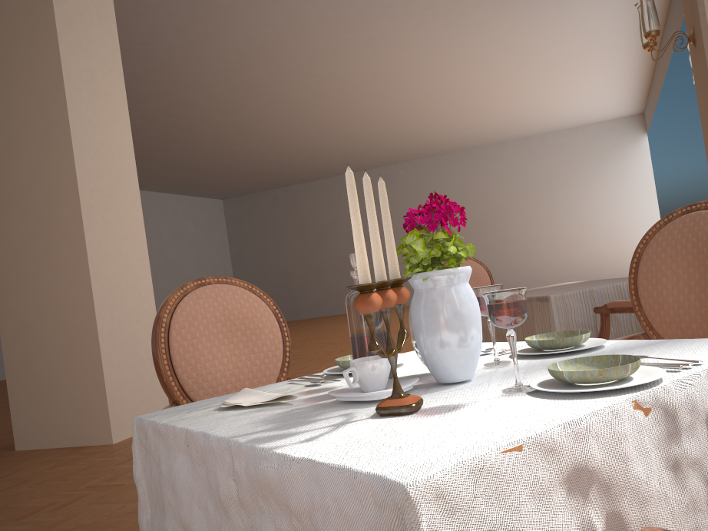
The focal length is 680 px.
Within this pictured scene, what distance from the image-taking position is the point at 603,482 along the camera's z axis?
0.73 metres

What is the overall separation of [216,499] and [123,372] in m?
4.24

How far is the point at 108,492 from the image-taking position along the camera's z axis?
3401mm

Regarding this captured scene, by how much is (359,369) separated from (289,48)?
334 inches

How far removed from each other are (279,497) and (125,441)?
171 inches

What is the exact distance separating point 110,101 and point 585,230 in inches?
571

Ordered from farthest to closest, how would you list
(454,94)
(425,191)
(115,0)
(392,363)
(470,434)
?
1. (425,191)
2. (454,94)
3. (115,0)
4. (392,363)
5. (470,434)

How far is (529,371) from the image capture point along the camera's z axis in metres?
1.07

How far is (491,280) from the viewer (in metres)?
4.33

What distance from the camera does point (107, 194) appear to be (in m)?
5.00

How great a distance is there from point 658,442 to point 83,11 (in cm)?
528

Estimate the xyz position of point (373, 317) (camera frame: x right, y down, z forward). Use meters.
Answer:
(0.02, 0.06, 0.84)

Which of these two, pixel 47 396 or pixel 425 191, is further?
pixel 425 191

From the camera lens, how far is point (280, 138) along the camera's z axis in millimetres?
13993

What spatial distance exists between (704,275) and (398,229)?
1760cm

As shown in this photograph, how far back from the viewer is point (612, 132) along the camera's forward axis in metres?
17.1

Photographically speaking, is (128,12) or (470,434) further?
(128,12)

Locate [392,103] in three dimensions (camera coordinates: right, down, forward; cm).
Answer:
(71, -296, 1244)

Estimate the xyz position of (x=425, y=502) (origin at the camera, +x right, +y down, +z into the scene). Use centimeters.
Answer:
(6, 21, 59)

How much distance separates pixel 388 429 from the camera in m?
0.80

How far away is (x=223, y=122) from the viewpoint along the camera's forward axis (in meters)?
12.1

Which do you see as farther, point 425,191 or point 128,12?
point 425,191

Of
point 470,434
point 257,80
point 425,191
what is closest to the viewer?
point 470,434
